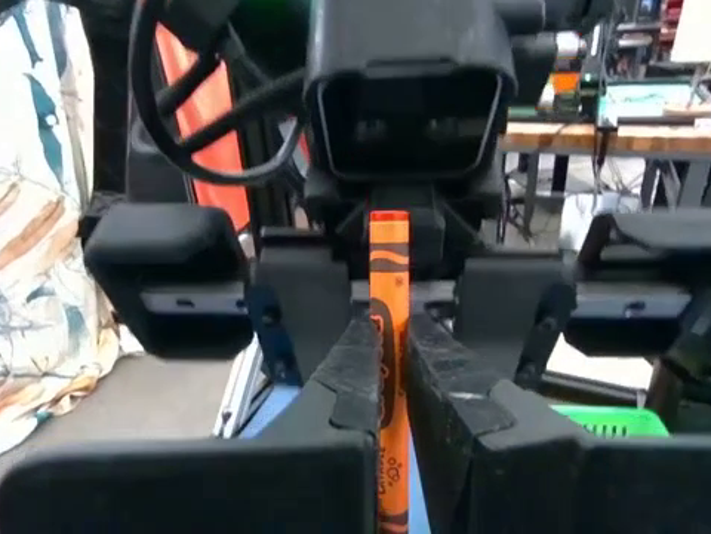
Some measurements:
Give the depth of the orange crayon @ (390, 227) relative to the camera. Answer in cm. Roughly is fine. Just the number.
10

Q: in the end effector's frame, how should the end effector translate to align with the orange crayon @ (390, 227) in cm? Roughly is fine. Just the number. Count right and down as positive.
0, -3

